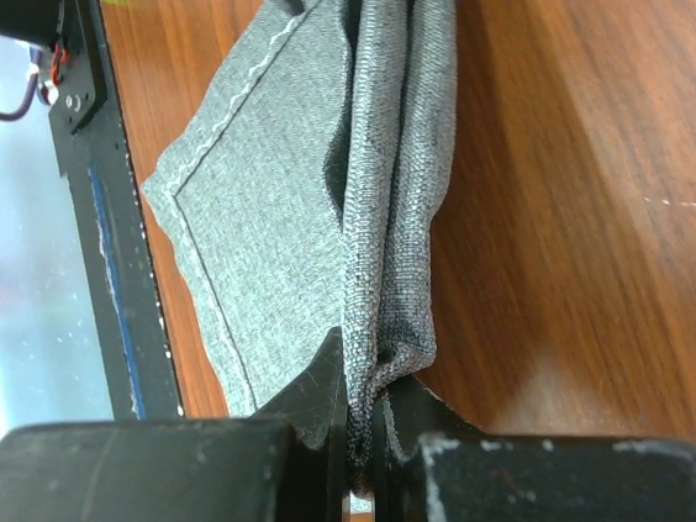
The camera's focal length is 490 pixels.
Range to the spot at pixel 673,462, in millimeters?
31

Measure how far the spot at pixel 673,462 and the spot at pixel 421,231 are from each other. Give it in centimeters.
8.9

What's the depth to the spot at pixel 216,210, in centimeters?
29.0

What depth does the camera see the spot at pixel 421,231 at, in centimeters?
11.7

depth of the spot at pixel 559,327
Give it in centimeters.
16.5

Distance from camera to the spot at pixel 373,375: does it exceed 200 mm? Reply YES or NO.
NO.

